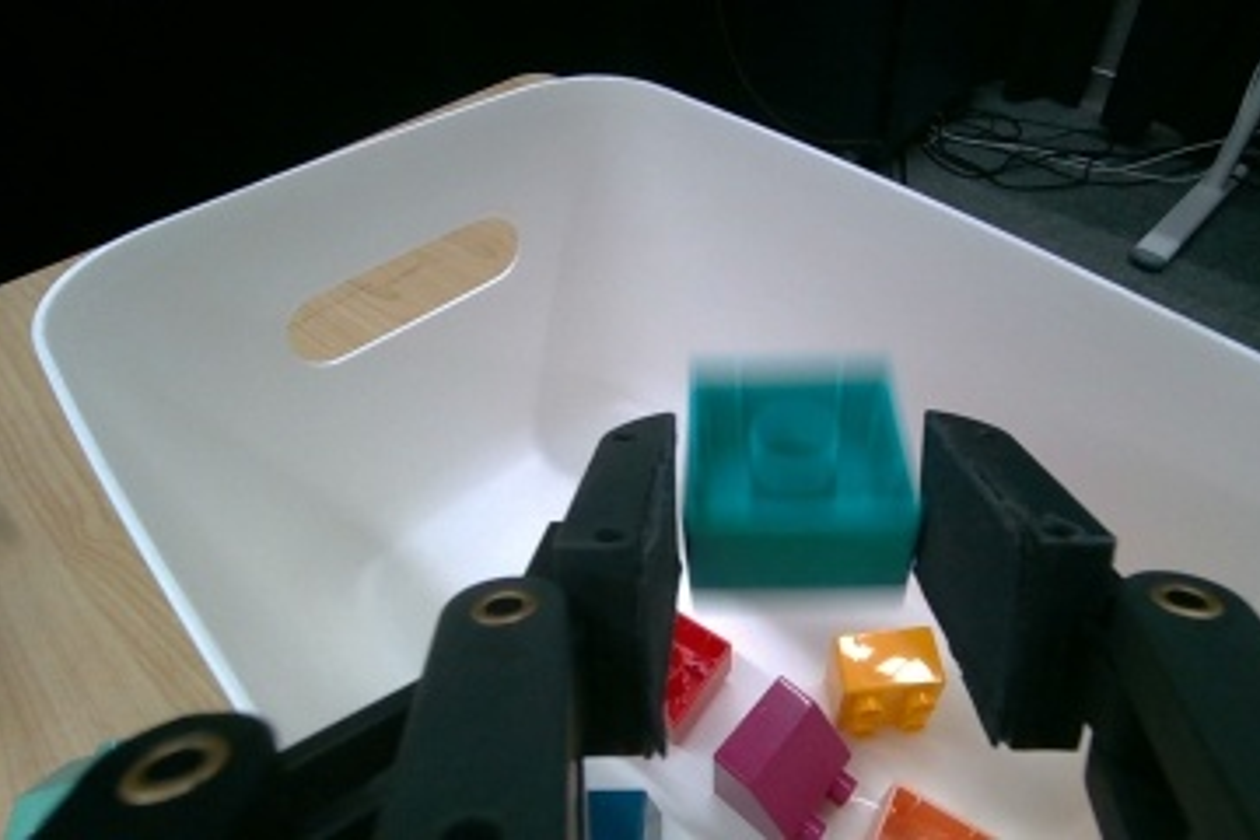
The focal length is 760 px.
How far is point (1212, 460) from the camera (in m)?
0.174
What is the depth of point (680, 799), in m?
0.234
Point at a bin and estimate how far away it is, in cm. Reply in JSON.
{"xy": [400, 159], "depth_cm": 22.7}
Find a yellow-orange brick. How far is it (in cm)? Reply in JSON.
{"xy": [887, 673], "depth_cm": 22.6}
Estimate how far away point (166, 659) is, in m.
0.266
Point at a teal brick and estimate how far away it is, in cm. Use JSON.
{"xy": [803, 481], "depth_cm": 9.2}
